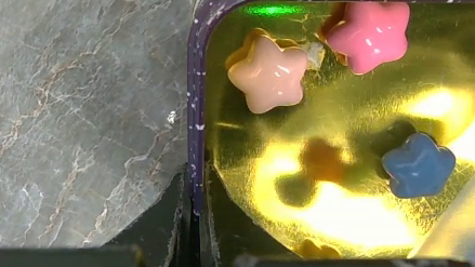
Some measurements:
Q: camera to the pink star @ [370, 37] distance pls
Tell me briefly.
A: 4.8 in or so.
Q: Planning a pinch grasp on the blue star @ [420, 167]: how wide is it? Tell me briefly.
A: Just about 1.0 in.
